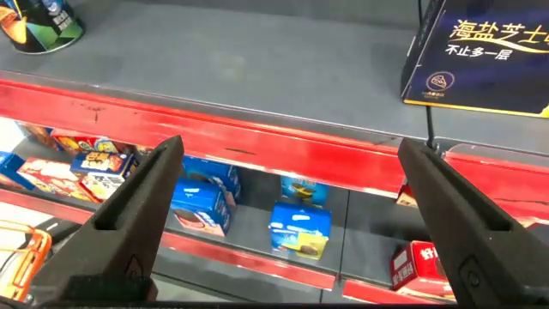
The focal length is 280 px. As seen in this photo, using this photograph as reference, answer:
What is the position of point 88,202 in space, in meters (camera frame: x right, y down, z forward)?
(-0.432, 0.116, 0.660)

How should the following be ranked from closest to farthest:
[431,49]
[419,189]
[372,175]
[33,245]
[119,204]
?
[119,204]
[419,189]
[431,49]
[372,175]
[33,245]

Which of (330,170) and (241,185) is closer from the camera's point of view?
(330,170)

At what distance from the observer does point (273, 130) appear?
220 mm

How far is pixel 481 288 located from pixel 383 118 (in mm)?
158

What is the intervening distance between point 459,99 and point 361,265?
439 millimetres

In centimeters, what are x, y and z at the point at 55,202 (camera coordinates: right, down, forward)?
(-51.6, 11.9, 66.6)

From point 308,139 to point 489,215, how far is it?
142mm

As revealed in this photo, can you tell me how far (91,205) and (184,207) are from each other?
0.969 ft

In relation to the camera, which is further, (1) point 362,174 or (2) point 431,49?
(1) point 362,174

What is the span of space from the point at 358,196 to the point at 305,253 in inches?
7.30

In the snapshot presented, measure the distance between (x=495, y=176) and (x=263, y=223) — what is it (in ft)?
1.544

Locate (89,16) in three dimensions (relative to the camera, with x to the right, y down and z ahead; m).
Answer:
(-0.208, -0.156, 0.319)

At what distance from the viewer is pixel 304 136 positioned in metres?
0.215

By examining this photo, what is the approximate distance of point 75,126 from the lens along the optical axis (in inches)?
10.57

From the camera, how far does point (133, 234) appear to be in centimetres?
7.6

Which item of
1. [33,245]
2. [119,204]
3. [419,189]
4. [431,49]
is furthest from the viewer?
[33,245]

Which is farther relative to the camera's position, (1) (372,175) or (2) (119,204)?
(1) (372,175)

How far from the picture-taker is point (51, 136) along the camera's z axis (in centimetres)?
70.9

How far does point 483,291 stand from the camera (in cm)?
7.3

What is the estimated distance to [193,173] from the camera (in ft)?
1.802

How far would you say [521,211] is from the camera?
201mm

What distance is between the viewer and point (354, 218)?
61.0 centimetres
